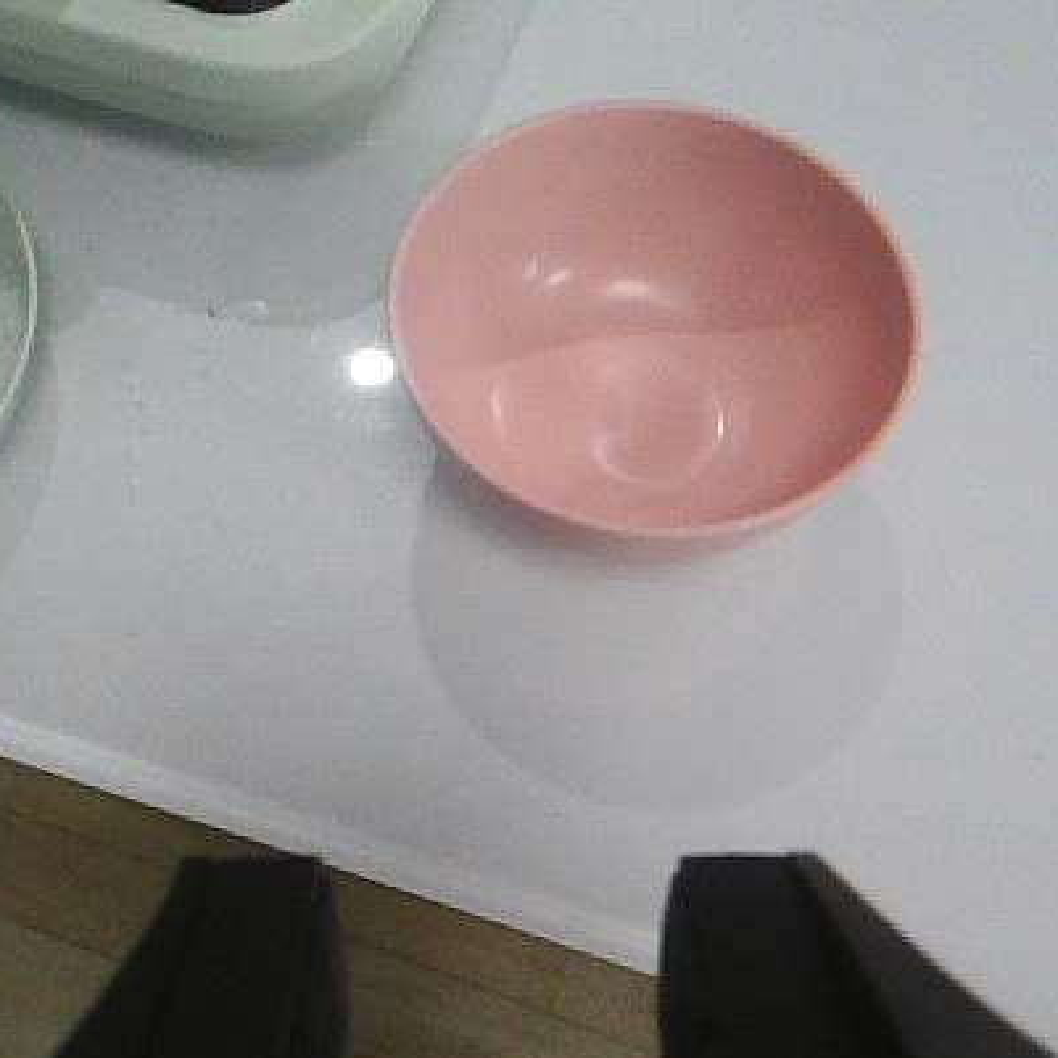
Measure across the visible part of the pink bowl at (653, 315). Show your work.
True size ≈ 13.1 cm
Edges: (391, 321), (914, 321)
Size in pixels = 914 − 391 = 523 px
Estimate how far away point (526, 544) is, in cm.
37.0
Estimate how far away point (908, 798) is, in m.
0.341
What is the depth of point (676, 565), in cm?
36.8
